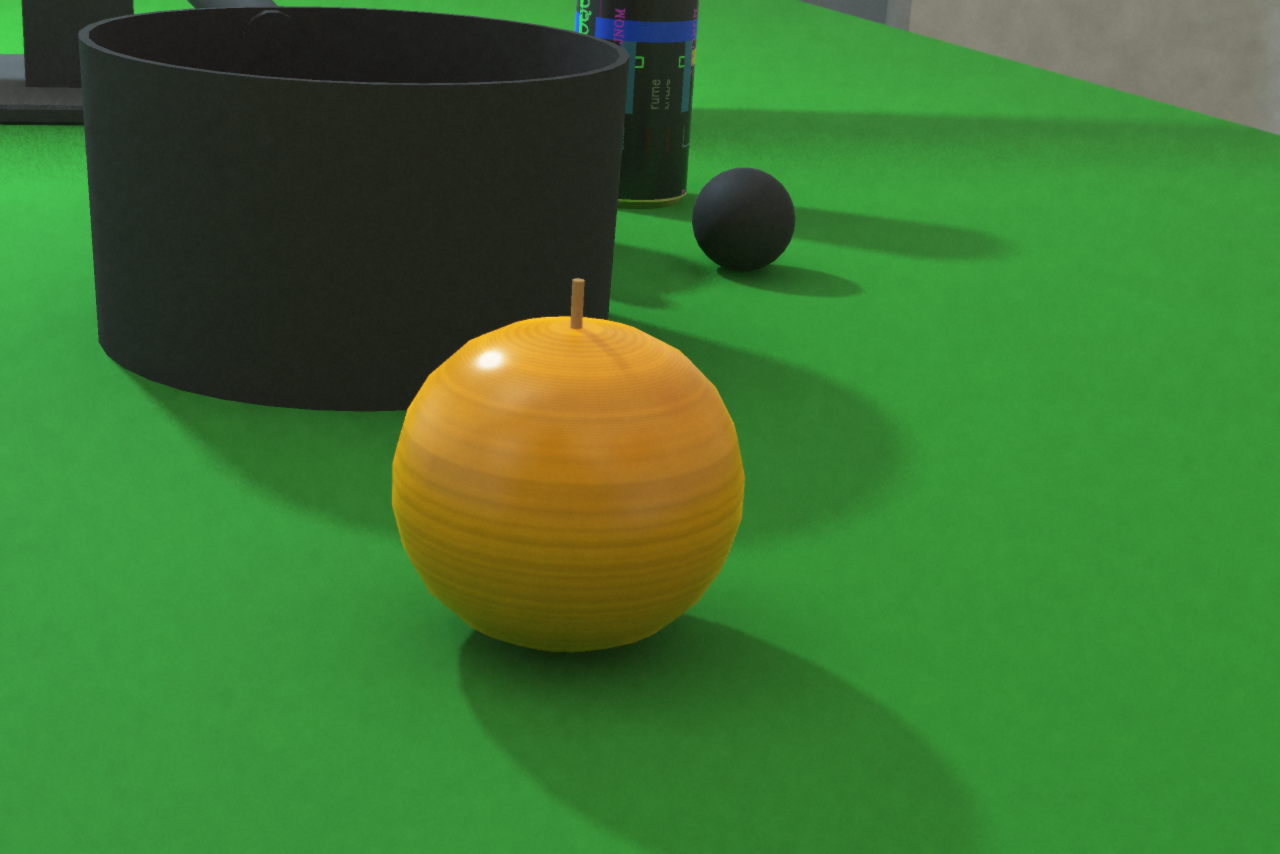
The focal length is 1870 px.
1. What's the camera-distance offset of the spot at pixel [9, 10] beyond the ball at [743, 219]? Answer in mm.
610 millimetres
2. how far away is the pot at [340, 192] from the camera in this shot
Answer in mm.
519 millimetres
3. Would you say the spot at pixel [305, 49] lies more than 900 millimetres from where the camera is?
no
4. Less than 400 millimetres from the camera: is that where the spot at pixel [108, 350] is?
no
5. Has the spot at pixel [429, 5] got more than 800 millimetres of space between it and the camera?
yes
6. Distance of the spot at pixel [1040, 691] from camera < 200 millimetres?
no
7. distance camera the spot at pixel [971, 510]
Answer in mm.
495 millimetres
